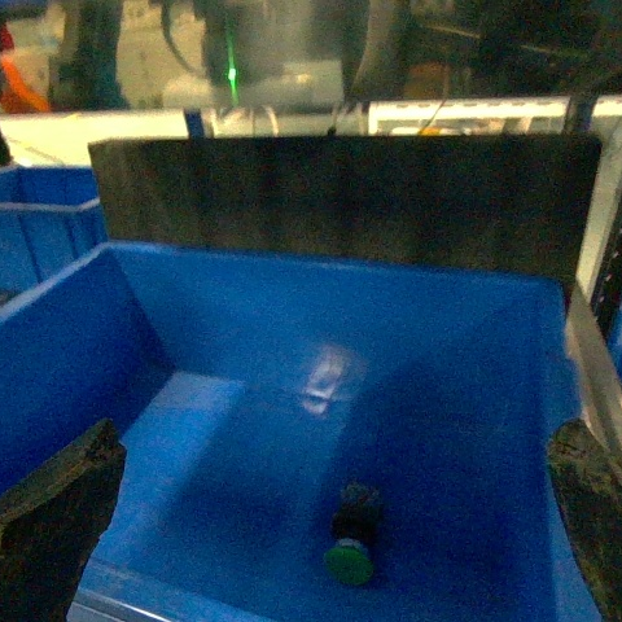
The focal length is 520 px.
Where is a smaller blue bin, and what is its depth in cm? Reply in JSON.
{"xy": [30, 240], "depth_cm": 88.4}
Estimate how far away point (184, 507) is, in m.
0.47
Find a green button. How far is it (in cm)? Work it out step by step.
Position in the image: (350, 566)
Endpoints: (331, 548), (366, 582)
Size in pixels = √((366 − 331)² + (582 − 548)²) = 49 px
Real size ≈ 3.6 cm
Distance from the camera = focal length × real size ÷ size in pixels = 520 × 3.6 ÷ 49 = 38.2 cm
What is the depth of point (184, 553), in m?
0.43
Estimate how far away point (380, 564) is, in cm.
40.4
